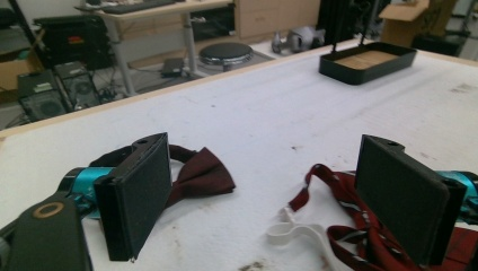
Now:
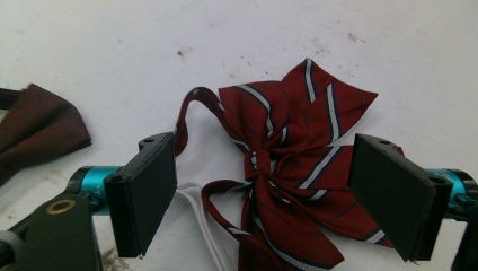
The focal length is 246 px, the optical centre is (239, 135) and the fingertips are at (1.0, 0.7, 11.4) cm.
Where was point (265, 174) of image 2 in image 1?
[375, 227]
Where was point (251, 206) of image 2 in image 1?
[367, 251]
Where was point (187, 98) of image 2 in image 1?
[313, 168]
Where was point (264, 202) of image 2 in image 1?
[379, 247]
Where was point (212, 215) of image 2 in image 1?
[338, 246]
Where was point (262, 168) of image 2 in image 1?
[372, 223]
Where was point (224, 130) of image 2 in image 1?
[334, 198]
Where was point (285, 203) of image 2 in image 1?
[396, 253]
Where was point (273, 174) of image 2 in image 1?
[381, 230]
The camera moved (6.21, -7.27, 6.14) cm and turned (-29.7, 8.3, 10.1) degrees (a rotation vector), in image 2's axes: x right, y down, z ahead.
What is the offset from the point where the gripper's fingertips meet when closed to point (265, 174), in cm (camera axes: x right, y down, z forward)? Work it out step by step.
Match in image 1: (375, 227)
Lens distortion: small
With the camera's turn undone = (375, 227) rotated by (29.7, -8.3, -10.1) degrees = (330, 74)
Parallax in y = 74 − 174 = -100 px
Pixels from centre = 74 − 135 = -61 px
Depth = (focal length × move down − pixels from centre × move ahead) ÷ parallax = (246 × (-7.27) − (-61) × 6.14) ÷ (-100) = (-1788.42 − (-374.54)) ÷ (-100) = -1413.88 ÷ (-100) = 14.1 cm
Right of the camera = (x − centre x) × depth ÷ focal length = (265 − 239) × 14.1 ÷ 246 = 1.5 cm
Down from the camera = (y − centre y) × depth ÷ focal length = (174 − 135) × 14.1 ÷ 246 = 2.2 cm
Offset = (right, down, depth) − fingertips = (1.5, 2.2, 14.1) − (1.0, 0.7, 11.4) = (0.5, 1.5, 2.7) cm
Between the fingers? no
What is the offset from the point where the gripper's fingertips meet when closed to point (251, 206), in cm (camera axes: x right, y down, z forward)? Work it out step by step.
Match in image 1: (367, 251)
Lens distortion: small
With the camera's turn undone = (367, 251) rotated by (29.7, -8.3, -10.1) degrees = (322, 96)
Parallax in y = 96 − 206 = -110 px
Pixels from centre = 96 − 135 = -39 px
Depth = (focal length × move down − pixels from centre × move ahead) ÷ parallax = (246 × (-7.27) − (-39) × 6.14) ÷ (-110) = (-1788.42 − (-239.46)) ÷ (-110) = -1548.96 ÷ (-110) = 14.1 cm
Right of the camera = (x − centre x) × depth ÷ focal length = (251 − 239) × 14.1 ÷ 246 = 0.7 cm
Down from the camera = (y − centre y) × depth ÷ focal length = (206 − 135) × 14.1 ÷ 246 = 4.1 cm
Offset = (right, down, depth) − fingertips = (0.7, 4.1, 14.1) − (1.0, 0.7, 11.4) = (-0.3, 3.4, 2.7) cm
Between the fingers? no
